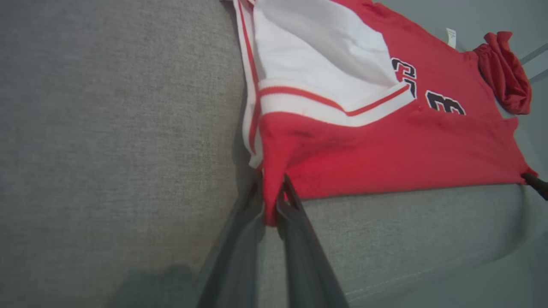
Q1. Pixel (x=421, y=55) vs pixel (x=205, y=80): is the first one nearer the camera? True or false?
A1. false

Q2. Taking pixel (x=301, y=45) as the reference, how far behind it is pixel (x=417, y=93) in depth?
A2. 6.7 centimetres

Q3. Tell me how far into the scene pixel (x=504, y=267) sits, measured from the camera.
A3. 23.4 centimetres

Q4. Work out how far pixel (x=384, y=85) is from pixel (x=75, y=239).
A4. 21.5 centimetres

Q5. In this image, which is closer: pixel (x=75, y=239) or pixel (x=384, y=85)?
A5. pixel (x=75, y=239)

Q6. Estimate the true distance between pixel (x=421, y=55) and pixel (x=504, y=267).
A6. 27.7 centimetres

